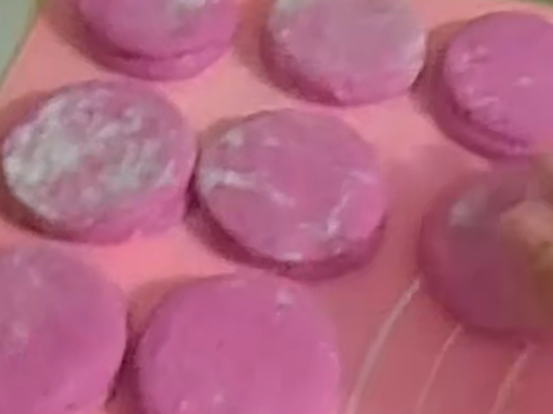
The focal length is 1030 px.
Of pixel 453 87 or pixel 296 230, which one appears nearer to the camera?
pixel 296 230

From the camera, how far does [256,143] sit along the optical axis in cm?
42.5

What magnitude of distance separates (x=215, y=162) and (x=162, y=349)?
0.293ft

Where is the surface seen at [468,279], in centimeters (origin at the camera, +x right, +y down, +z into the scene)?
(7.5, 2.8, 40.6)

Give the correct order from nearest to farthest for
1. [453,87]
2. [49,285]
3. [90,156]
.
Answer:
[49,285] < [90,156] < [453,87]

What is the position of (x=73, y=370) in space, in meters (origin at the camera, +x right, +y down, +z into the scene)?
(-0.070, 0.057, 0.353)

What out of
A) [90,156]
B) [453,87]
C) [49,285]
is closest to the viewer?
[49,285]

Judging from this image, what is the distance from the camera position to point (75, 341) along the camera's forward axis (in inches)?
14.08

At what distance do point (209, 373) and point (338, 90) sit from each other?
6.05 inches

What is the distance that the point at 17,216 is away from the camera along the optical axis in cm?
40.0

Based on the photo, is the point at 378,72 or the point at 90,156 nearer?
the point at 90,156

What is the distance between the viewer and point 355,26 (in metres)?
0.471

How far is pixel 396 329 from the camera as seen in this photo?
395mm

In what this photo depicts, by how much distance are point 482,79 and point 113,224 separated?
177 mm

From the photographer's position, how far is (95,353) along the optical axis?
0.360 m

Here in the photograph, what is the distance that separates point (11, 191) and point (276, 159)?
10.7 cm

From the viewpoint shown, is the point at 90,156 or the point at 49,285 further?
the point at 90,156

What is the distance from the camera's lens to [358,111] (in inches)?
17.92

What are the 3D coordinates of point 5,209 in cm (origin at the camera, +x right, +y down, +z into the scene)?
(-10.7, 0.1, 40.4)

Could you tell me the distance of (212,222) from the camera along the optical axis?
409 millimetres

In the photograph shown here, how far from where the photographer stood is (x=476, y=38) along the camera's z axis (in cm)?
47.4

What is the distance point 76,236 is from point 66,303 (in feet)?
0.127
